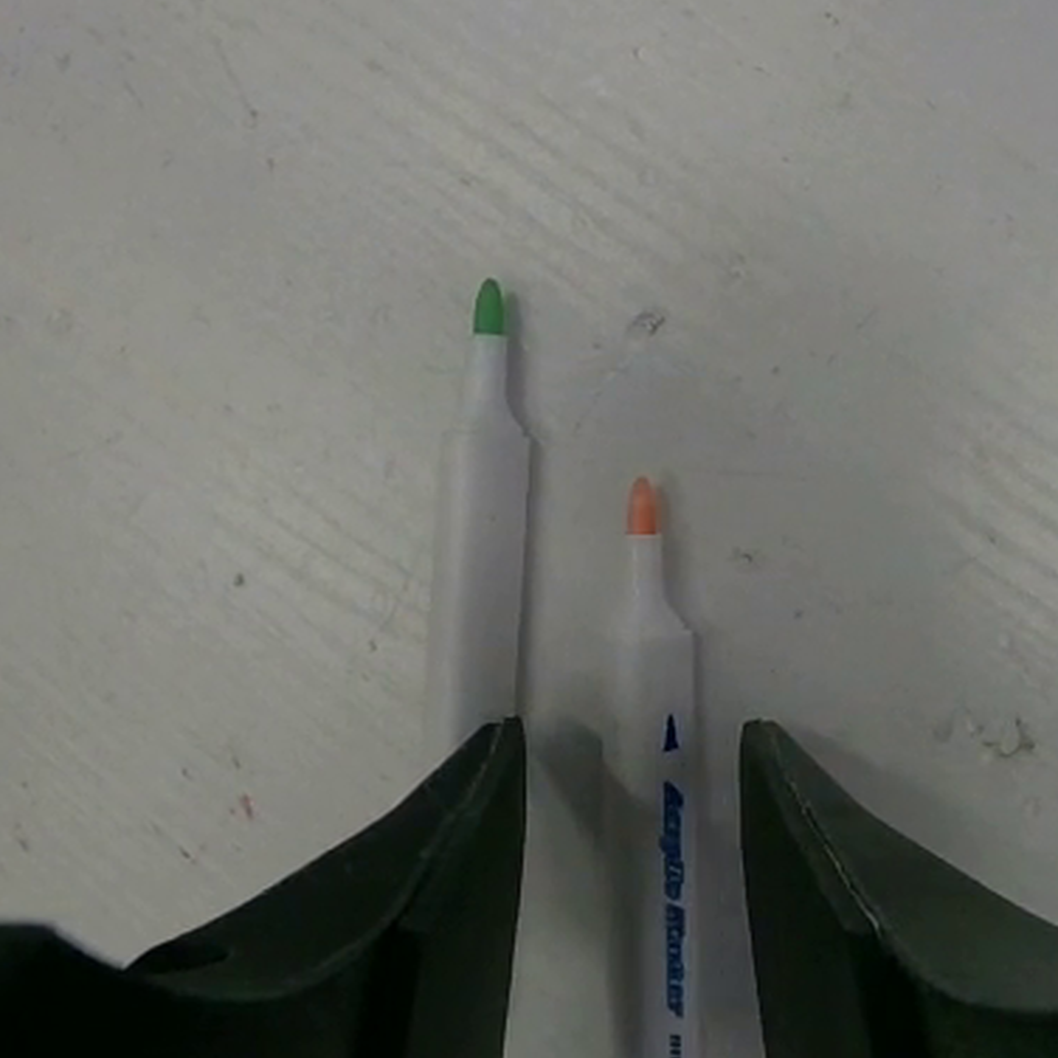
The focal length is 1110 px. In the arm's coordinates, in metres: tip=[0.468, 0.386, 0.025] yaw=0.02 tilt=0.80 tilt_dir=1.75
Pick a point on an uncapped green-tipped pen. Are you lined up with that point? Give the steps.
Uncapped green-tipped pen: at (482, 521)
Going straight down, the gripper lands at: (629, 684)
Gap right in the picture ≈ -0.019 m
Gap up in the picture ≈ 0.022 m
Picture right, in the arm's axes = (cos(yaw), sin(yaw)) = (cos(0.02), sin(0.02)) = (1.000, 0.020)
Picture up, in the arm's axes = (-sin(yaw), cos(yaw)) = (-0.020, 1.000)
Move = gap right · picture right + gap up · picture up = -0.019 · (1.000, 0.020) + 0.022 · (-0.020, 1.000) = (-0.019, 0.022) m
New position = tip + move = (0.468, 0.386) + (-0.019, 0.022) = (0.449, 0.408) m
Distance to move = √((-0.019)² + 0.022²) = 0.029 m
Lined up (within 0.02 m)? 0.029 ≥ 0.02, so no
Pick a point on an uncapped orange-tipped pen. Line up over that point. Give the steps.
Uncapped orange-tipped pen: at (657, 789)
Going straight down, the gripper lands at: (629, 684)
Gap right in the picture ≈ 0.005 m
Gap up in the picture ≈ -0.014 m
Picture right, in the arm's axes = (cos(yaw), sin(yaw)) = (cos(0.02), sin(0.02)) = (1.000, 0.020)
Picture up, in the arm's axes = (-sin(yaw), cos(yaw)) = (-0.020, 1.000)
Move = gap right · picture right + gap up · picture up = 0.005 · (1.000, 0.020) + (-0.014) · (-0.020, 1.000) = (0.005, -0.014) m
New position = tip + move = (0.468, 0.386) + (0.005, -0.014) = (0.473, 0.372) m
Distance to move = √(0.005² + (-0.014)²) = 0.015 m
Lined up to begin with (within 0.02 m)? 0.015 < 0.02, so yes
